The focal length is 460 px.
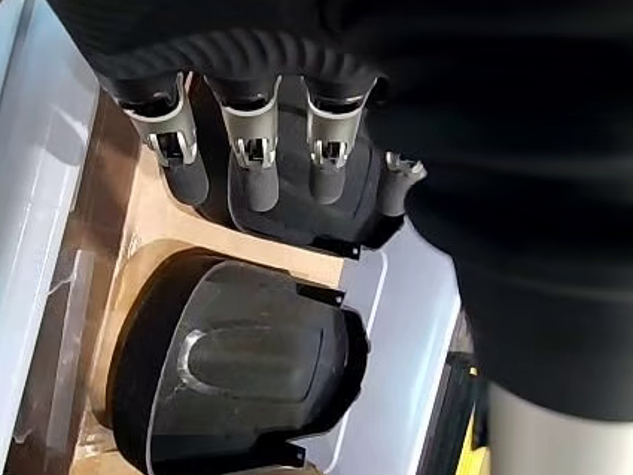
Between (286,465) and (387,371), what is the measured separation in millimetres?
162

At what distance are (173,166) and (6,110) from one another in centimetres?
5.7

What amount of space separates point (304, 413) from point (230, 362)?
10.7cm

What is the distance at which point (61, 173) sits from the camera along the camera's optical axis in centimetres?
15.3

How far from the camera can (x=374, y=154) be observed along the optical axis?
1.277 ft

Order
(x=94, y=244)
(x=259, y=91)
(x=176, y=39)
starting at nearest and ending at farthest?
(x=176, y=39), (x=259, y=91), (x=94, y=244)

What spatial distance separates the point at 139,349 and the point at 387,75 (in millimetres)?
217

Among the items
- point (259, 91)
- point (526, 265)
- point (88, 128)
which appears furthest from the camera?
point (88, 128)

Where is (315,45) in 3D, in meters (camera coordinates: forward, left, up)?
(0.083, 0.001, 0.032)

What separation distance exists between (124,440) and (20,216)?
0.147 meters

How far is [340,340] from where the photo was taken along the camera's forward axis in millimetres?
418

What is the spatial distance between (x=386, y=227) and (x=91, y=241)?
254 millimetres

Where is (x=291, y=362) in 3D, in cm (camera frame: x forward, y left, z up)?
(36.5, 2.0, -10.1)

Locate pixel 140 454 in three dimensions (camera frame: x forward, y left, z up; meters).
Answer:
(0.229, 0.093, -0.114)

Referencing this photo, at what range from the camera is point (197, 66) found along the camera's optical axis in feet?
0.300

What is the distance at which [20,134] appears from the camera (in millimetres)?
149

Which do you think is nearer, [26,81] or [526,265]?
[526,265]

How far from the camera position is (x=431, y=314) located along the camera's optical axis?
449 millimetres

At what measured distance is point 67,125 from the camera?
15.4cm

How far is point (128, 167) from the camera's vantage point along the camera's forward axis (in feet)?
0.802

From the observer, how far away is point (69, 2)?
0.076m

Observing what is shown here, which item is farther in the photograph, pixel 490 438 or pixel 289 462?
pixel 289 462

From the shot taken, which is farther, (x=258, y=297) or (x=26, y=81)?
(x=258, y=297)
